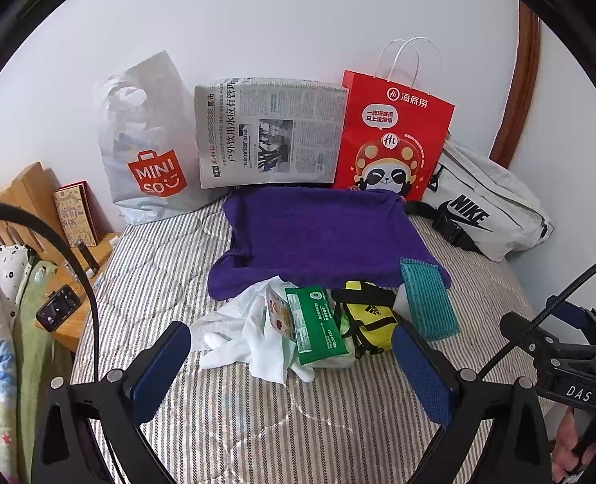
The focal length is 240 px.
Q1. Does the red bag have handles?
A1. Yes, it does.

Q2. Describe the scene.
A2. Two black gripper arms with blue pads reach over a striped surface holding a purple cloth and a pile of small items, including white fabric, a green packet and something yellow and black. Behind them, a white plastic bag, a newspaper, a red paper bag and a white Nike bag are lined up near a pale wall. Part of a wooden chair or bed frame and a small wooden surface can be seen on the left.

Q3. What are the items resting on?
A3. They are on a striped, quilted fabric surface that looks like a bed or mattress.

Q4. For the log: distance between the white plastic Miniso carrier bag at pixel [147, 148] and the green wipes packet at pixel [316, 320], in m? Reply in plain English.
A4. roughly 0.343 m

